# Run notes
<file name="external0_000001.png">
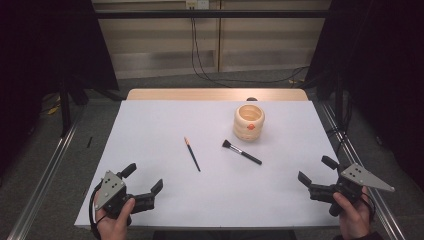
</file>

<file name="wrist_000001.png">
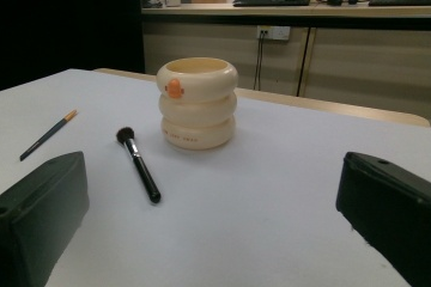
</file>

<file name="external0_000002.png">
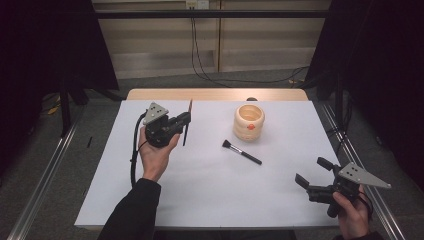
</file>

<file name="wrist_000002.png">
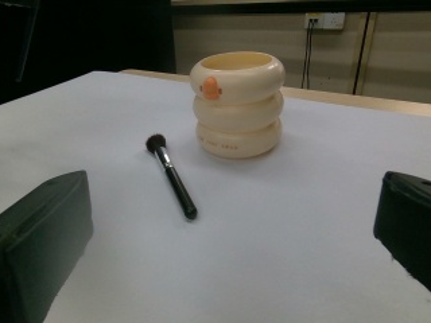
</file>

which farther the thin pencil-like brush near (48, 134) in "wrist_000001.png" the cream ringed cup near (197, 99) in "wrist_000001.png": thin pencil-like brush
